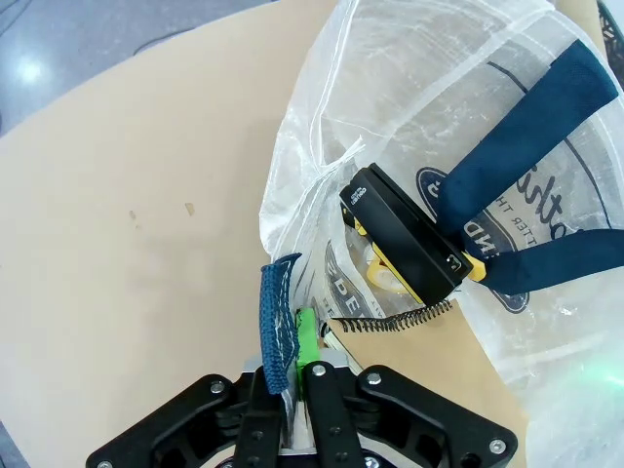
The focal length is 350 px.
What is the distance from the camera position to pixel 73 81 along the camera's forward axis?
3.640ft

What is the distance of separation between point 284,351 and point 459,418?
5.6cm

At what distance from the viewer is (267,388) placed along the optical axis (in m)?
0.10

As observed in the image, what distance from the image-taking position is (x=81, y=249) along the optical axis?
308 millimetres

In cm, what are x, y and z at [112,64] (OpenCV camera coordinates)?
(-79.4, -69.5, 113.4)

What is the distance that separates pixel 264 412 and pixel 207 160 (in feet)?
0.94

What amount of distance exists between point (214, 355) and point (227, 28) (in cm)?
34.6

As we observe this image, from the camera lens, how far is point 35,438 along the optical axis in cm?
28.3

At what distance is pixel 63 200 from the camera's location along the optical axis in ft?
1.00

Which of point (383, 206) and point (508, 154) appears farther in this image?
point (383, 206)

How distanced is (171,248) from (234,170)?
9.7 cm

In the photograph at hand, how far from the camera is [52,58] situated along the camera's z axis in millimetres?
1094

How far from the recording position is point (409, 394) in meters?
0.09

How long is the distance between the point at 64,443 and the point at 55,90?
1.41m

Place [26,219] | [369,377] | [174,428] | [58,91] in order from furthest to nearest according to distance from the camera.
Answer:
[58,91]
[26,219]
[369,377]
[174,428]

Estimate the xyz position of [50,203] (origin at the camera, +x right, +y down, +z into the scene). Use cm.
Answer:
(-27.9, -3.8, 30.4)

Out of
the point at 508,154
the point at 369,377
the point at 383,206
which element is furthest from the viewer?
the point at 383,206

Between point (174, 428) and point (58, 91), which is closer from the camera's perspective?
point (174, 428)

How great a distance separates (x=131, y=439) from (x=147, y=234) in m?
0.28

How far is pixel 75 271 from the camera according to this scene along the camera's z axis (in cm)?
30.6

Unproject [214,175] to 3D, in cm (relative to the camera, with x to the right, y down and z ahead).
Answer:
(-9.5, -6.1, 33.1)

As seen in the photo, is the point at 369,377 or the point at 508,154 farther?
the point at 508,154

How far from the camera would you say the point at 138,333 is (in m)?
0.31
